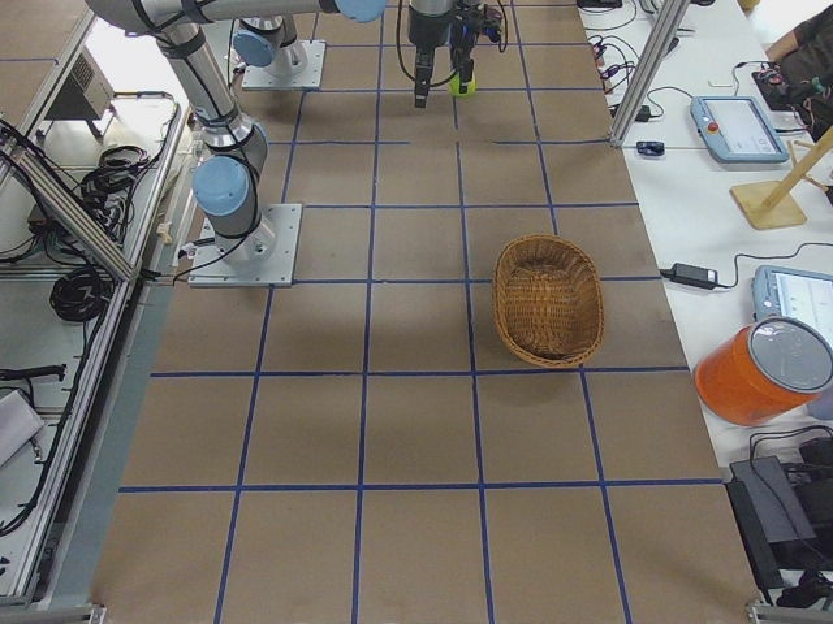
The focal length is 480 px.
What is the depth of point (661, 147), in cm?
150.9
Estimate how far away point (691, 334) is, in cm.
119.0
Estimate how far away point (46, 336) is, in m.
1.854
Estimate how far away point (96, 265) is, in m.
1.919
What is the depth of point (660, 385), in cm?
104.5
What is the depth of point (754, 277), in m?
1.249
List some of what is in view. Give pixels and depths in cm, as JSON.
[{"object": "wicker basket", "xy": [548, 297], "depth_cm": 113.6}, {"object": "small blue device", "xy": [644, 147], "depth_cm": 149.2}, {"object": "black power adapter", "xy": [680, 273], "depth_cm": 125.9}, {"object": "wooden stand", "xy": [767, 204], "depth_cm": 137.1}, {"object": "black laptop stand", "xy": [784, 511], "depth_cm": 90.2}, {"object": "orange bucket with grey lid", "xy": [765, 368], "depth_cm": 92.3}]
